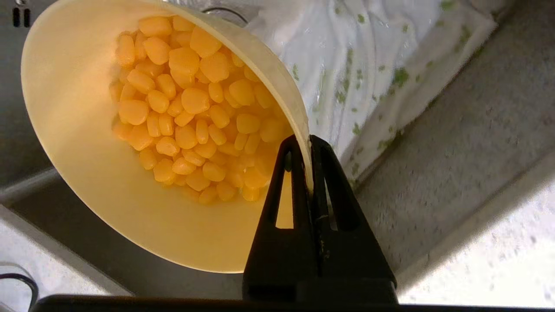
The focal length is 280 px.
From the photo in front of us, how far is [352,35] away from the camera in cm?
35.5

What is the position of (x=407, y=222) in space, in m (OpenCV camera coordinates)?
(0.118, 0.061, 0.256)

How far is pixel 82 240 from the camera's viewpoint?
373mm

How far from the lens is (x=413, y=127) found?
35.8 cm

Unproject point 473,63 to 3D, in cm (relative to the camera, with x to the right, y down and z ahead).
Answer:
(21.2, -10.1, 30.4)

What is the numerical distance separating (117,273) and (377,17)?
1.519ft

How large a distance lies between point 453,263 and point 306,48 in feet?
0.948

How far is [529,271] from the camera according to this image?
17.1cm

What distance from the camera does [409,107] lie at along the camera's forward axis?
0.361 m

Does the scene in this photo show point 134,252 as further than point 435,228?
Yes

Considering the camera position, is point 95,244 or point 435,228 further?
point 95,244

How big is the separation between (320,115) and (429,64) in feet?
0.479

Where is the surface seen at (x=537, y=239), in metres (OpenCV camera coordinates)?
(0.151, 0.049, 0.163)

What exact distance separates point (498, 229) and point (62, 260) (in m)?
0.460

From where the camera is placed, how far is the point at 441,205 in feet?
0.729

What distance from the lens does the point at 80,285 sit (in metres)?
0.359

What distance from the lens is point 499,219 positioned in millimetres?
169

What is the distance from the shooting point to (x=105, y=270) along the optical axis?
1.186ft

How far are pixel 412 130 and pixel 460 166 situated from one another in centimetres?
13.9

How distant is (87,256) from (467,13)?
0.549 meters

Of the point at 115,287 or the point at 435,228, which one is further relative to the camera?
the point at 115,287
